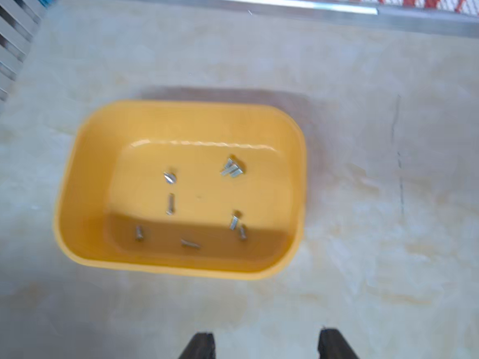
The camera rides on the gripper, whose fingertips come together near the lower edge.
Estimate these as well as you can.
Distance, please: fingertips to the yellow storage box at <87, 174>.
1: 29.7cm 2: 276.9cm 3: 131.5cm 4: 62.4cm
1
